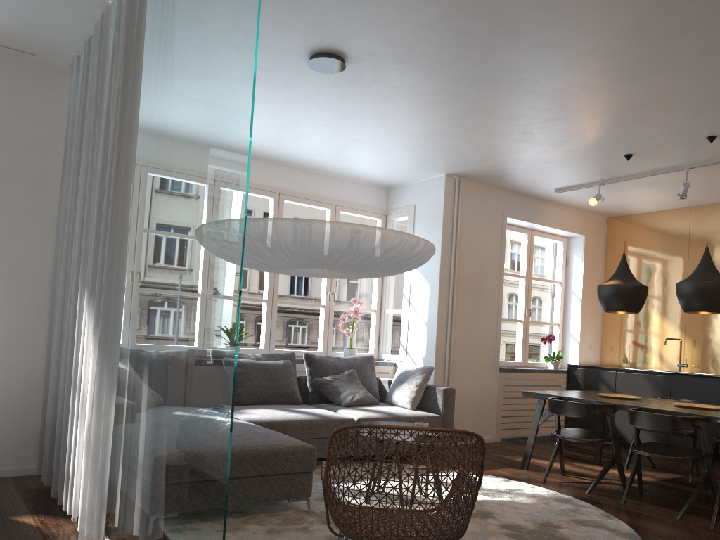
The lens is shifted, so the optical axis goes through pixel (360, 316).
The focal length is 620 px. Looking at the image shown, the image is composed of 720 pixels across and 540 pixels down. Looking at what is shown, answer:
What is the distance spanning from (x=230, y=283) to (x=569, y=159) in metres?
4.48

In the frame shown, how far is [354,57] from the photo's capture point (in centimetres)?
384

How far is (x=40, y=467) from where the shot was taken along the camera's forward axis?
4048mm

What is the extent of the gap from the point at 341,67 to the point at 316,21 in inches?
20.4

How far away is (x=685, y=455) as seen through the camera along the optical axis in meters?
4.21

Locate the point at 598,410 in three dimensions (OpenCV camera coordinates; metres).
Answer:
(1.80, 0.70, 4.68)

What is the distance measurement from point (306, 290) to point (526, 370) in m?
48.8

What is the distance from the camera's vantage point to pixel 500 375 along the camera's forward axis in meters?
6.87

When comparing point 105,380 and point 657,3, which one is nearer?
point 105,380

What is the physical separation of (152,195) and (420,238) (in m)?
1.44

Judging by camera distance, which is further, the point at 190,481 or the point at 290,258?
the point at 290,258

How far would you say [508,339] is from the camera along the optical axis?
50814 millimetres

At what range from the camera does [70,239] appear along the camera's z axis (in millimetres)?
3766

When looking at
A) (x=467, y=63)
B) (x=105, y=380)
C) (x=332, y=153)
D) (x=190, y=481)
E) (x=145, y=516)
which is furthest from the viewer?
(x=332, y=153)

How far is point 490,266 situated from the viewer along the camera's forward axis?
677cm

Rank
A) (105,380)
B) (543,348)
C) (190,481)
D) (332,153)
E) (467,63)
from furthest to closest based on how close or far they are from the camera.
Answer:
(543,348) > (332,153) > (467,63) > (105,380) > (190,481)

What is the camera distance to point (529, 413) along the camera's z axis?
7156mm

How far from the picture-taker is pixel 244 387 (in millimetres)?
5187

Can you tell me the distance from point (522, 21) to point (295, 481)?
2.83 metres

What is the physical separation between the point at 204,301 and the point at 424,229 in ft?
15.2

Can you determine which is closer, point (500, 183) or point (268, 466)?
point (268, 466)

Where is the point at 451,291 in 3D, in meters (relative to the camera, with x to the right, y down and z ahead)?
(0.94, -0.26, 6.39)

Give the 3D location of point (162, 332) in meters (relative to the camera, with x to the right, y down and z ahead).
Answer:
(-0.82, 0.06, 2.58)
